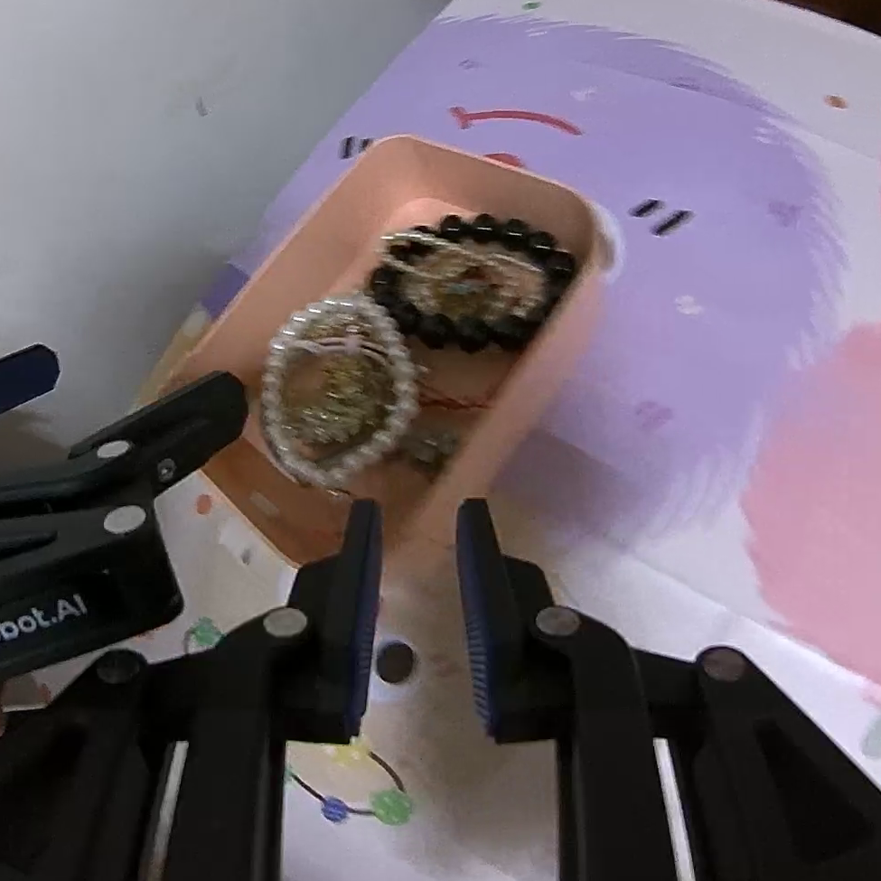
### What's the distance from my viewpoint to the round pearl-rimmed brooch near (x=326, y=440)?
23.0 cm.

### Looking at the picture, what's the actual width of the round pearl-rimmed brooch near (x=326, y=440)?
6.9 cm.

